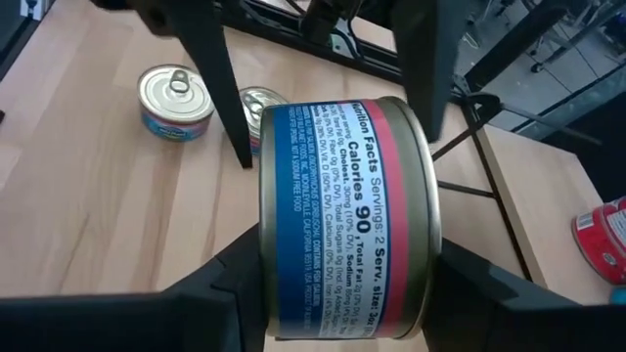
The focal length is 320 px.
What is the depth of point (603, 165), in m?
1.096
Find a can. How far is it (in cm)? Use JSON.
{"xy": [350, 233], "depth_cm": 7.8}
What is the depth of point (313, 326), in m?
0.086
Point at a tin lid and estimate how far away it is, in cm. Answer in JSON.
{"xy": [259, 98], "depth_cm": 40.9}
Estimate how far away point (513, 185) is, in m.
0.357
